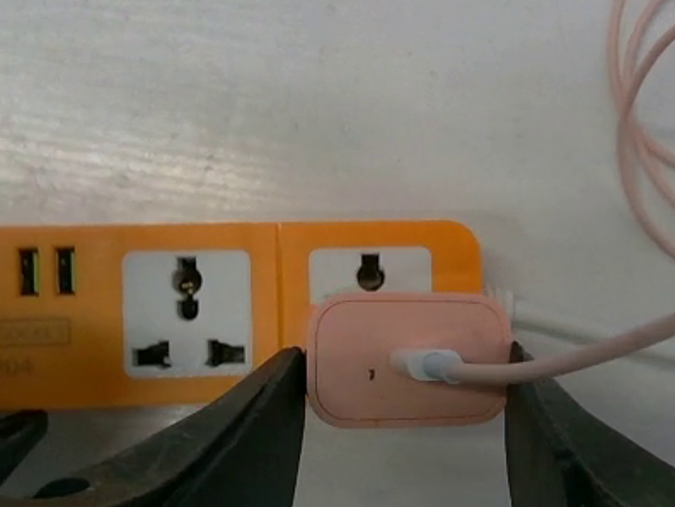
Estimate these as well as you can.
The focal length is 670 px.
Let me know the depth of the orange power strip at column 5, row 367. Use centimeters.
18.9cm from the camera.
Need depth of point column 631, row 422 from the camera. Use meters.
About 0.210m from the camera.
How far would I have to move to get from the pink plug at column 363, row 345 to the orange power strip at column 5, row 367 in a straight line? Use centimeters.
About 10.7cm apart.
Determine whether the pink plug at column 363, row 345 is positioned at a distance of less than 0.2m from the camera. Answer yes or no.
yes
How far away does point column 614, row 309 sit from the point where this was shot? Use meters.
I'd estimate 0.213m.
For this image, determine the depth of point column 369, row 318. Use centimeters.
Looks like 13.9cm.
